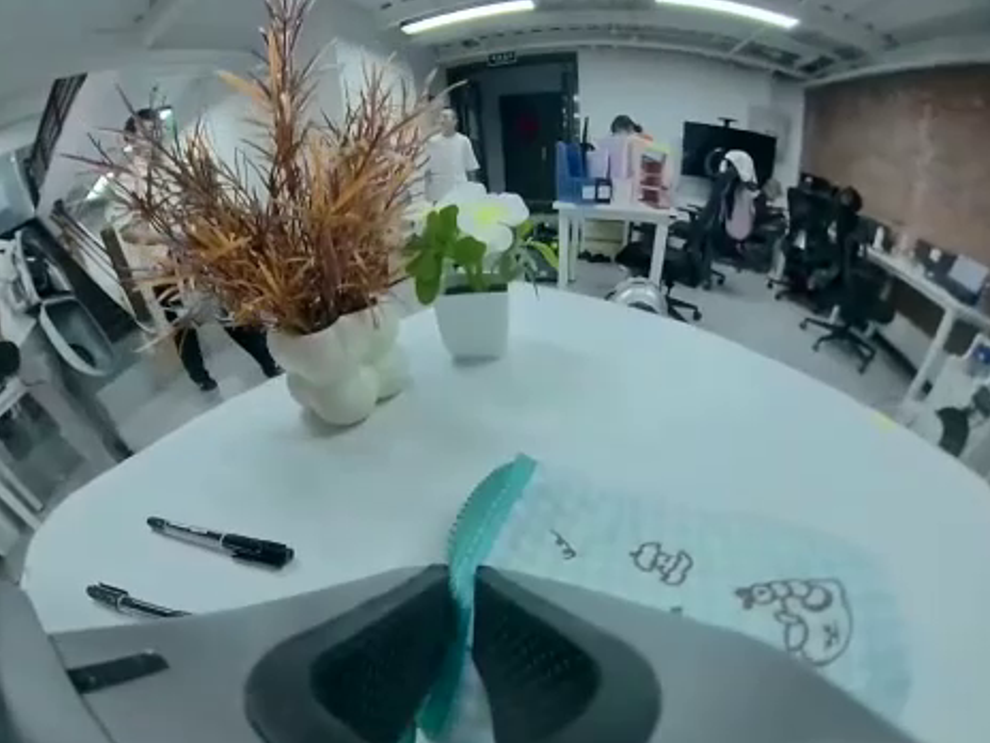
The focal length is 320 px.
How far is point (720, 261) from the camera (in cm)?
300.4
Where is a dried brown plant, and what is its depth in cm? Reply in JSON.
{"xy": [325, 240], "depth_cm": 16.3}
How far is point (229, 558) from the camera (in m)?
0.16
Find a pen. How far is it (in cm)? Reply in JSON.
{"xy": [240, 547], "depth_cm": 15.9}
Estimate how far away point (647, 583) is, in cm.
12.3
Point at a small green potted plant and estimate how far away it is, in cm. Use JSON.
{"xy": [472, 248], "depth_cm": 21.1}
